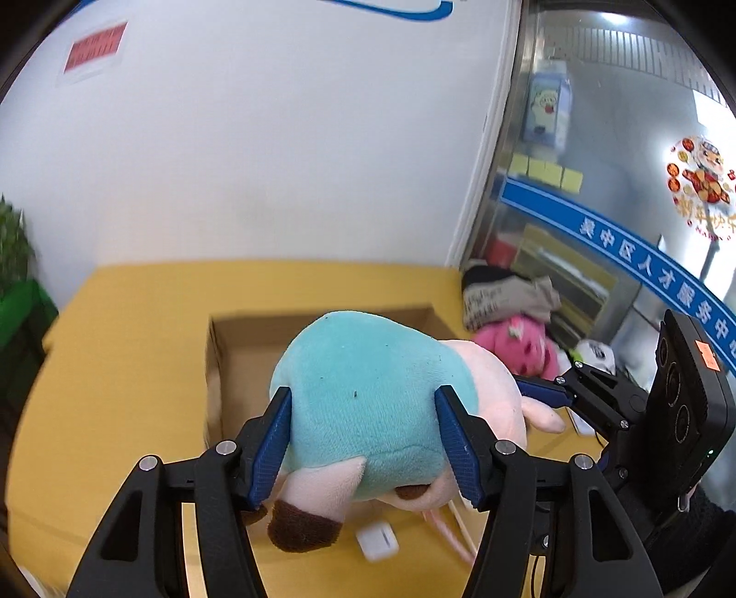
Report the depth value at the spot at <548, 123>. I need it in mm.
687 mm
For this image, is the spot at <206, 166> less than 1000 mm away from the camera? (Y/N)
Y
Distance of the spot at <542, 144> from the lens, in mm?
741 mm
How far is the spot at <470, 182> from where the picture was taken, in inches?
37.2 in
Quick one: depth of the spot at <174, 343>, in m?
0.454 m
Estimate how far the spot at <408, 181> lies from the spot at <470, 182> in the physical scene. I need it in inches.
11.0 in
